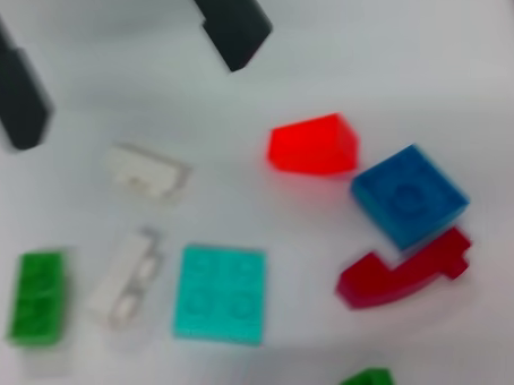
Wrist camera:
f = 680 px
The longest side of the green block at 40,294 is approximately 33 millimetres.
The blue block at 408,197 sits 269 millimetres from the camera.
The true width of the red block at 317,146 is 22 millimetres.
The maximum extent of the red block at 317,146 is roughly 38 millimetres.
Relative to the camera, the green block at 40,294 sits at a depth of 248 millimetres.
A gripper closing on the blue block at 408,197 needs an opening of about 34 millimetres.
